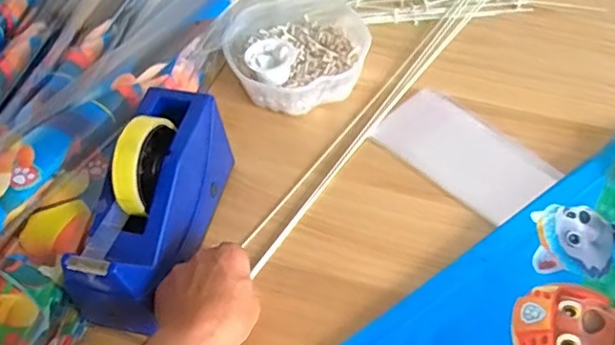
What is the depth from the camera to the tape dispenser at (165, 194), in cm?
49.3
